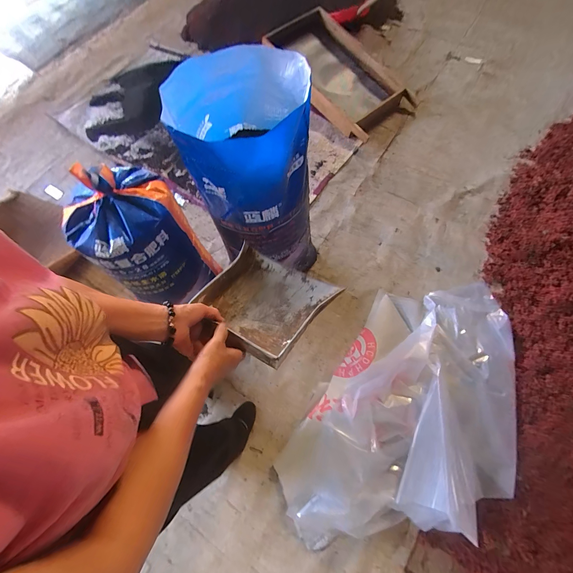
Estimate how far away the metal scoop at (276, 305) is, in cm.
59.8
